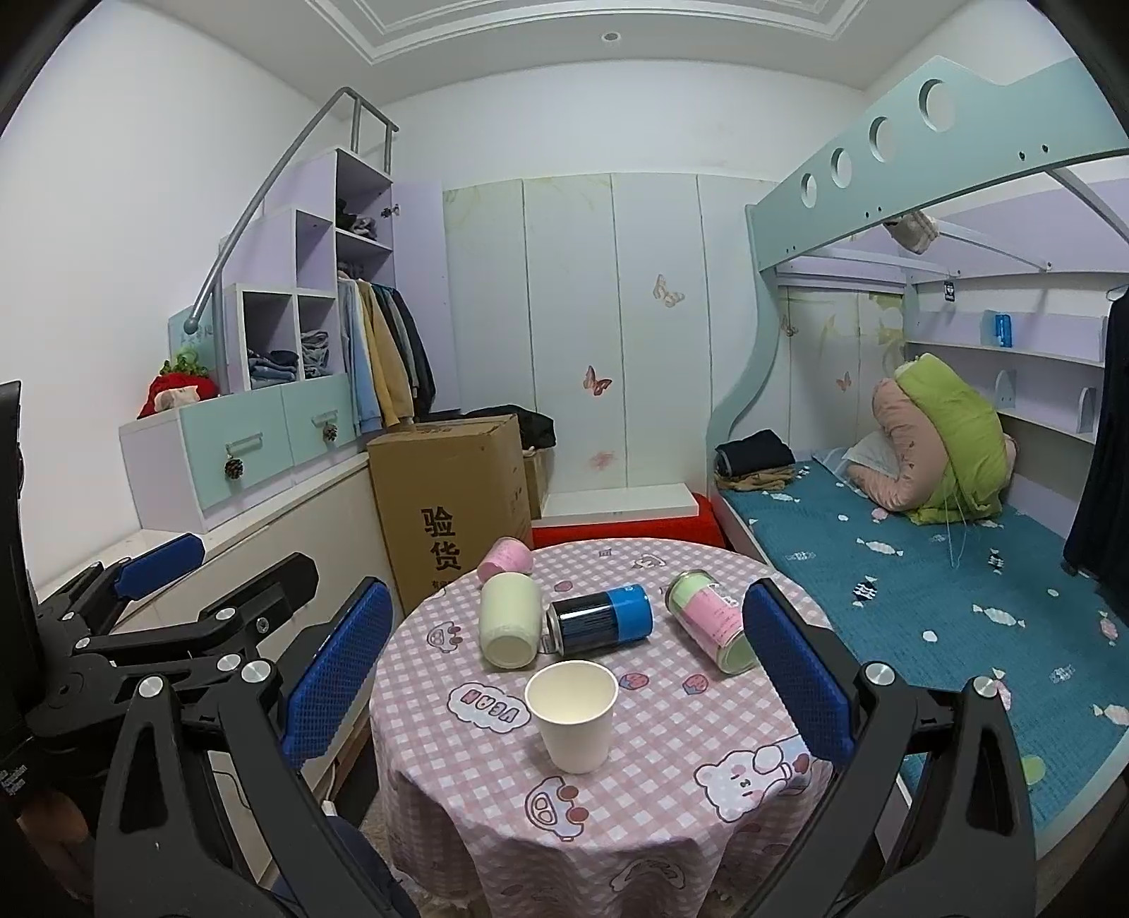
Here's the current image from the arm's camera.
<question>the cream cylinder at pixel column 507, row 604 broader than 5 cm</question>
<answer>yes</answer>
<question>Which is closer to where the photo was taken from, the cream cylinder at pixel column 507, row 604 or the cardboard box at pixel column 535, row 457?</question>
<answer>the cream cylinder</answer>
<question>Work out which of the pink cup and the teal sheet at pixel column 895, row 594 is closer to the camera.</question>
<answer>the pink cup</answer>
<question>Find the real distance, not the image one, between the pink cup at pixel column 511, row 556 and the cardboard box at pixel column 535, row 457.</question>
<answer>around 113.1 cm</answer>
